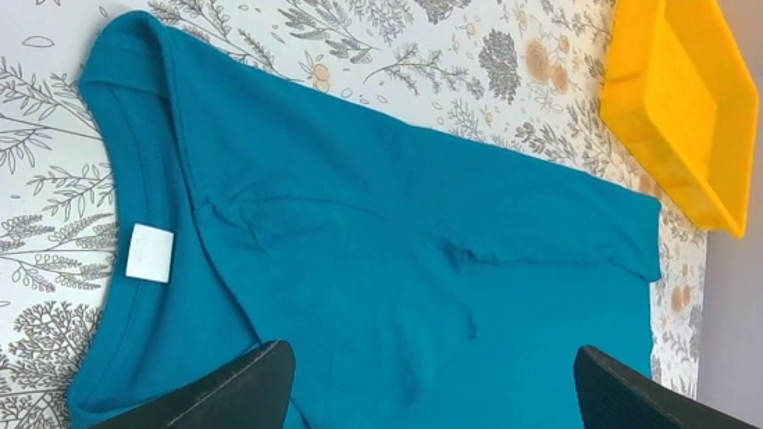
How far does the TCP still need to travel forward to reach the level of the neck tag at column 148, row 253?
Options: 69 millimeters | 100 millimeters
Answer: 100 millimeters
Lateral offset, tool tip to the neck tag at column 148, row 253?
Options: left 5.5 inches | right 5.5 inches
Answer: left 5.5 inches
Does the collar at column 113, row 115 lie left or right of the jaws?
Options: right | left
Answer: left
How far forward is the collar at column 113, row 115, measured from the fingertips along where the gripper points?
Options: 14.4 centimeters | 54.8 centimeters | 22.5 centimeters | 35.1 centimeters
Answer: 14.4 centimeters
